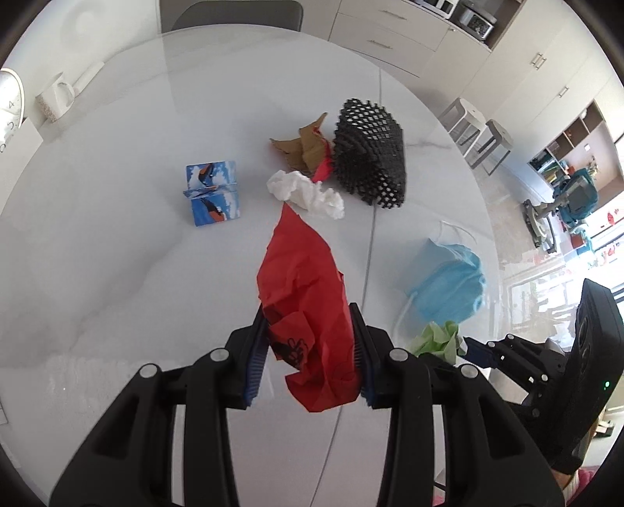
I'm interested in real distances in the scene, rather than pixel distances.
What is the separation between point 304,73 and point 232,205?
1.127 ft

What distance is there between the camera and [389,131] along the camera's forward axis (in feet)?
0.83

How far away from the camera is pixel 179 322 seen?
0.20m

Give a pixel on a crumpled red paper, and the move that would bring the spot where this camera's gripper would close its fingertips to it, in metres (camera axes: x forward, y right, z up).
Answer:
(304, 281), offset (-0.052, -0.001, 0.026)

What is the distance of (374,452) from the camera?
0.18 m

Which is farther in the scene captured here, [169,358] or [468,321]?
[468,321]

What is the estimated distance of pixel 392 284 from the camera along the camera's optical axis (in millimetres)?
251

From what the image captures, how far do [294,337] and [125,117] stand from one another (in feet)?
1.43

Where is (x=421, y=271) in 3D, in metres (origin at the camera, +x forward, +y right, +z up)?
(0.265, 0.138, -0.021)

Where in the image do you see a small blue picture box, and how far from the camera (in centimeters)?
(213, 192), 21.3 centimeters

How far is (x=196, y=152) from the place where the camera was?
26.1cm

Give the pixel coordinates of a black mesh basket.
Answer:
(371, 152)

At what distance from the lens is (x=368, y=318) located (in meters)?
0.23

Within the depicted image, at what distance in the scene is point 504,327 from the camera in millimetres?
1156

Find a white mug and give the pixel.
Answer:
(56, 97)

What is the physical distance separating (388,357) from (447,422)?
3.0cm

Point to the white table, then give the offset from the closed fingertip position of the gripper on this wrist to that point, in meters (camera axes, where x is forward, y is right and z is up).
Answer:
(116, 254), offset (0.070, -0.208, 0.035)

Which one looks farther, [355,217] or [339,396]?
[355,217]

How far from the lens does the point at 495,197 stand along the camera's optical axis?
1582 mm

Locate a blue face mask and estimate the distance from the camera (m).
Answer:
(448, 284), 0.219 m

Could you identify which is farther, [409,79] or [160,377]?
[409,79]

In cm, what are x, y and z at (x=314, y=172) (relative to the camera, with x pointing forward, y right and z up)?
(25.0, 0.8, 8.9)

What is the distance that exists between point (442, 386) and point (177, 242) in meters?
0.25
